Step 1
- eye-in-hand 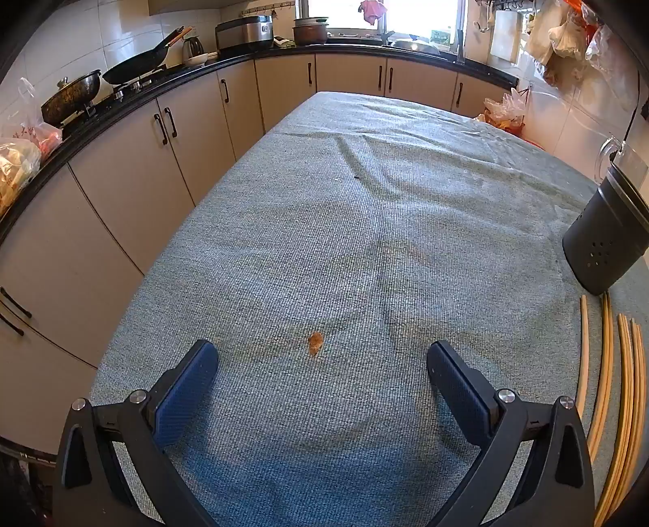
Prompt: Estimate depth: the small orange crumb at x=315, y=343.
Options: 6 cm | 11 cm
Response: 11 cm

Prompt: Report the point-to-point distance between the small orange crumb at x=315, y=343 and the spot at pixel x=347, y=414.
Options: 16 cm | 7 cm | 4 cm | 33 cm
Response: 4 cm

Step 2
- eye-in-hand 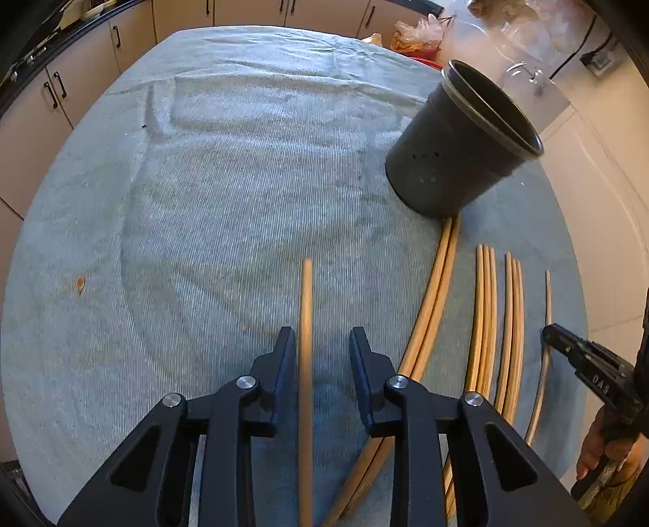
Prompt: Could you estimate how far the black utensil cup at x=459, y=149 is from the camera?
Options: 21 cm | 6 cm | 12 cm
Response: 12 cm

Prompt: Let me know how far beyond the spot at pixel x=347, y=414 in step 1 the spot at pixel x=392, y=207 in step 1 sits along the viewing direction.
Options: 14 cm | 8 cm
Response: 8 cm

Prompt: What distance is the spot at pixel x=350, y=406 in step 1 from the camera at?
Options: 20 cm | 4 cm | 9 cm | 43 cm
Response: 9 cm

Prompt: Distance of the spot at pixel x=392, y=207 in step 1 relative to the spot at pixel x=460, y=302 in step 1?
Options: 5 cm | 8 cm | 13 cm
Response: 8 cm

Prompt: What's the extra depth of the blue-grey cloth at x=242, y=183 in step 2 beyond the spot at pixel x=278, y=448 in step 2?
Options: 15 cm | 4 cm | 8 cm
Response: 4 cm

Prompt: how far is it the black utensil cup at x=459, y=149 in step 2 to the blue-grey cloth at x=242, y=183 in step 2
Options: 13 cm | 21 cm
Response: 13 cm

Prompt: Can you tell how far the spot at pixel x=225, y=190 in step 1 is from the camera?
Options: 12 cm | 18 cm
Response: 18 cm

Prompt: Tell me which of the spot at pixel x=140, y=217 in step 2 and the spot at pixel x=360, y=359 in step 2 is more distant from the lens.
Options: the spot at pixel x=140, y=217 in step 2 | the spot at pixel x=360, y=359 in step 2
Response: the spot at pixel x=140, y=217 in step 2

